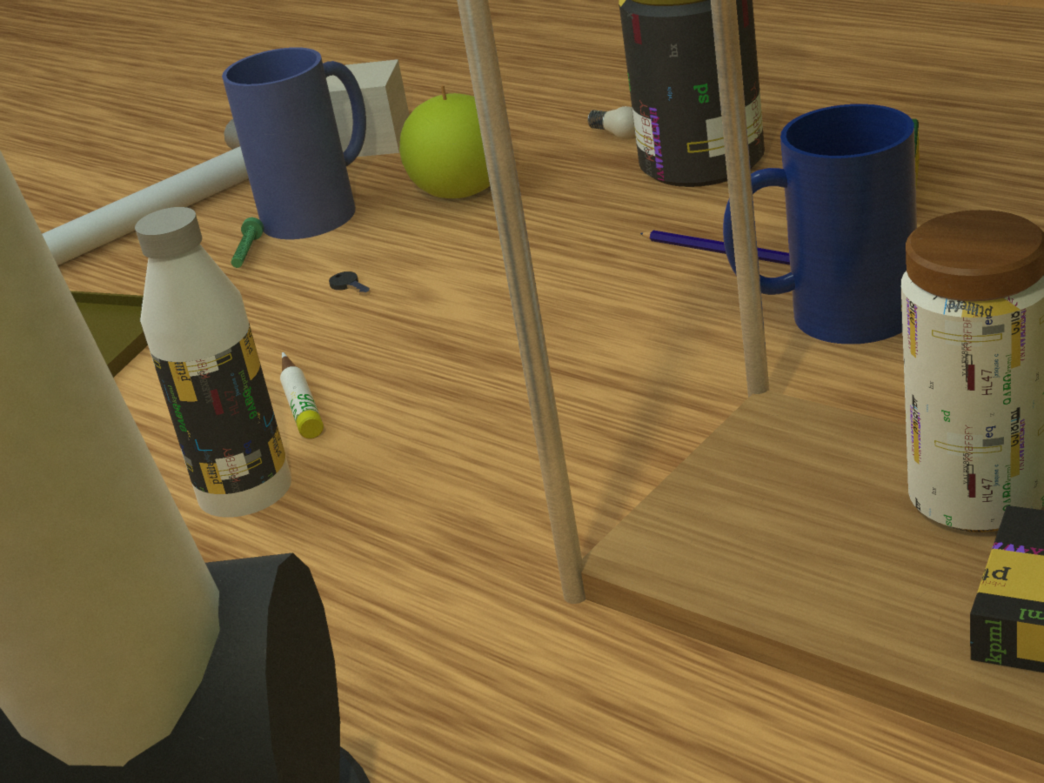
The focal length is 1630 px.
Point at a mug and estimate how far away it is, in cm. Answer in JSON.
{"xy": [295, 139], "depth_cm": 110.1}
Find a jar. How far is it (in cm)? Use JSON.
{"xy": [974, 367], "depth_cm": 67.7}
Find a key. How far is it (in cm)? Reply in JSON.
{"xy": [348, 283], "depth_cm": 106.1}
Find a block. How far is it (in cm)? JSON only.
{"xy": [378, 105], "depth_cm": 122.4}
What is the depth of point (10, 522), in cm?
44.2
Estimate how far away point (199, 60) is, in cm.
150.1
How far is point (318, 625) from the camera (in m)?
0.609
